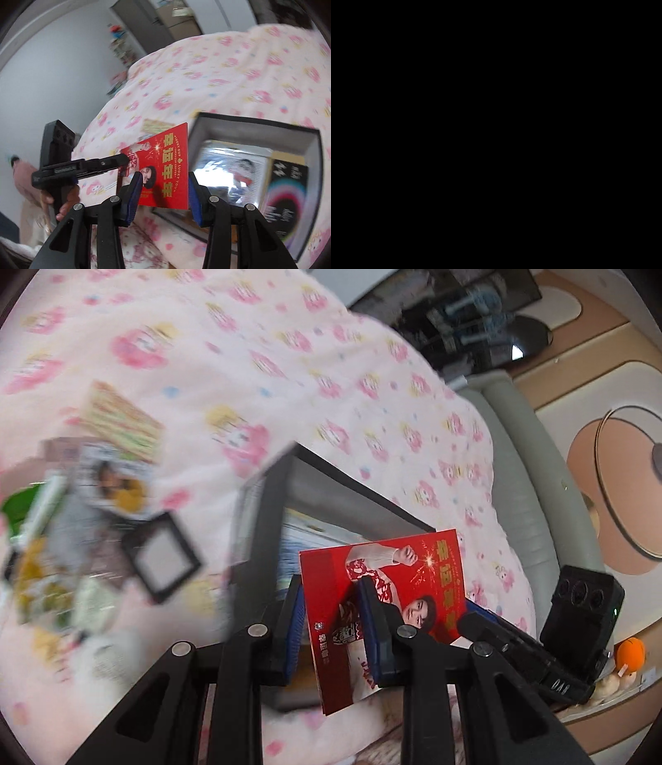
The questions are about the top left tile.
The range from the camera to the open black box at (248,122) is 21.5 cm.
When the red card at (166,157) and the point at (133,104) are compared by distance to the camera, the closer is the red card at (166,157).
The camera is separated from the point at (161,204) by 11.7 cm.
